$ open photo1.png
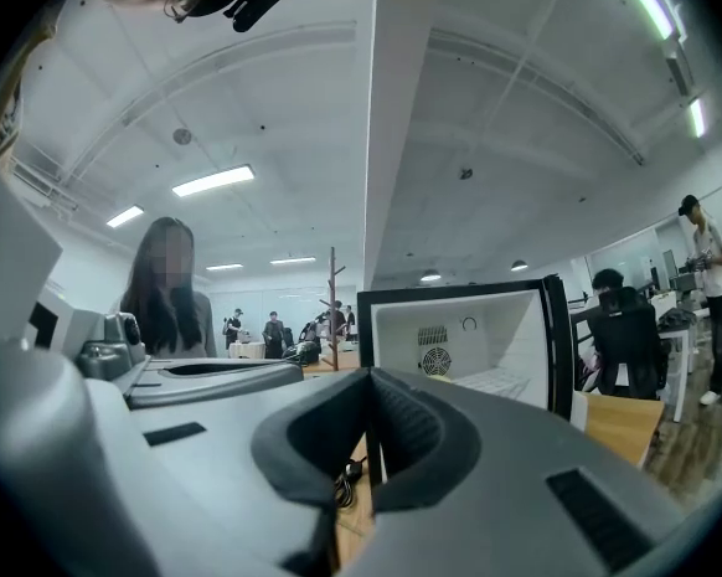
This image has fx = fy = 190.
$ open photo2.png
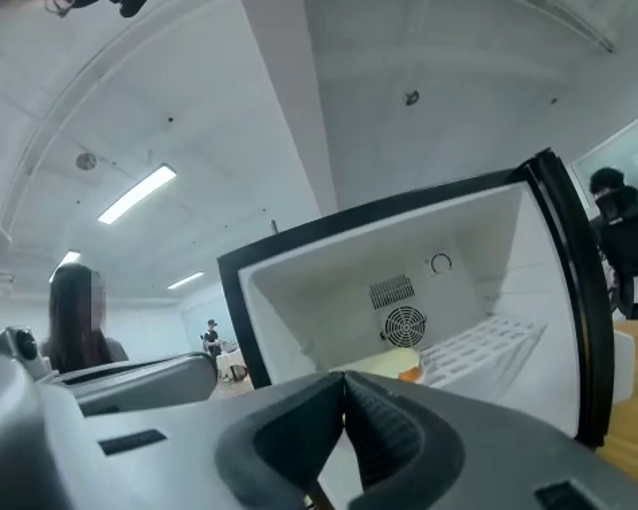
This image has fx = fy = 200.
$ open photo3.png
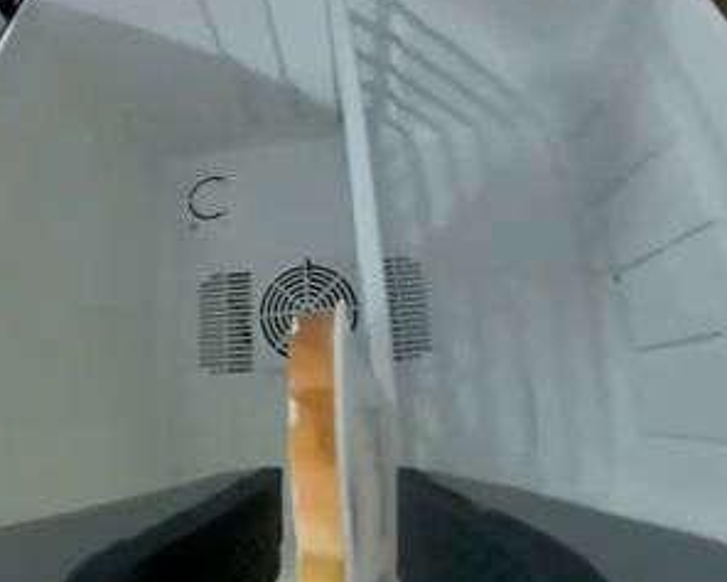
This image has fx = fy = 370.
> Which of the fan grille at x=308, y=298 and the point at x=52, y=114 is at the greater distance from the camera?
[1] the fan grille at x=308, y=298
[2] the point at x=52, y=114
[1]
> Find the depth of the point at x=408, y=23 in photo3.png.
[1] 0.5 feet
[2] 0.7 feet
[2]
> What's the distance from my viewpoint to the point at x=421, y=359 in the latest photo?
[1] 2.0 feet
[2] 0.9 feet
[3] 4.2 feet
[2]
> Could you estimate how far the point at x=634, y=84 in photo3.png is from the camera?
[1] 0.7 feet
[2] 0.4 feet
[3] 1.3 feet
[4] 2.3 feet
[1]
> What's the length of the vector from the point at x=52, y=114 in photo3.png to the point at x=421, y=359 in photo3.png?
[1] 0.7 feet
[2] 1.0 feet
[2]
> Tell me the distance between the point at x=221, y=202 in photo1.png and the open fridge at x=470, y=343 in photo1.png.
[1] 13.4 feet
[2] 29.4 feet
[1]
